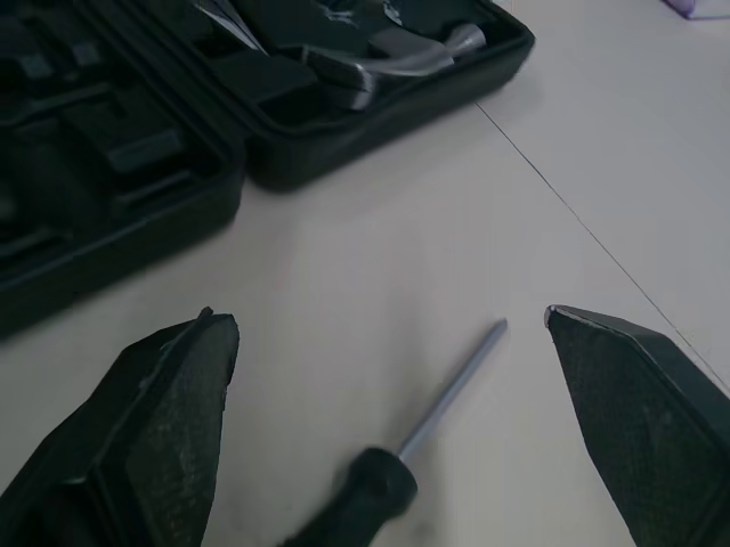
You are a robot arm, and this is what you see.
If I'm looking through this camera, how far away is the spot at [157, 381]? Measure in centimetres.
6.5 centimetres
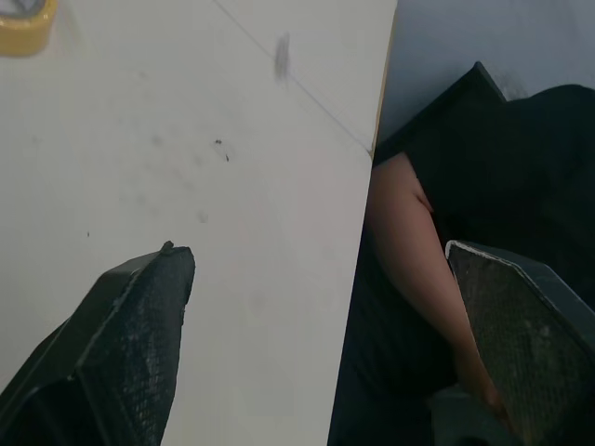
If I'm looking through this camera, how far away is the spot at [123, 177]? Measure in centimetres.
18.8 centimetres
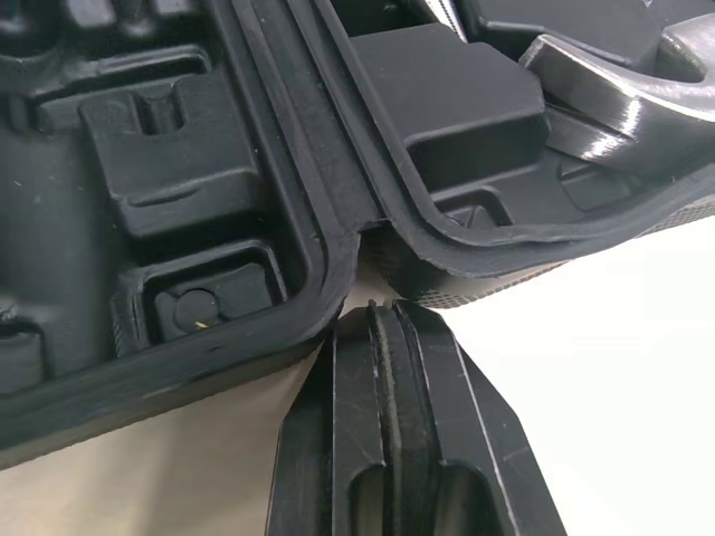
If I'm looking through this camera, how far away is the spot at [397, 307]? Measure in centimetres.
8.6 centimetres
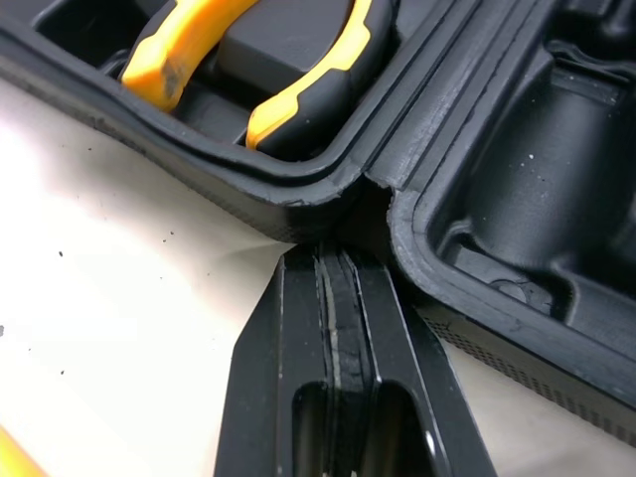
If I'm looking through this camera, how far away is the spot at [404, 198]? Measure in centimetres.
7.3 centimetres
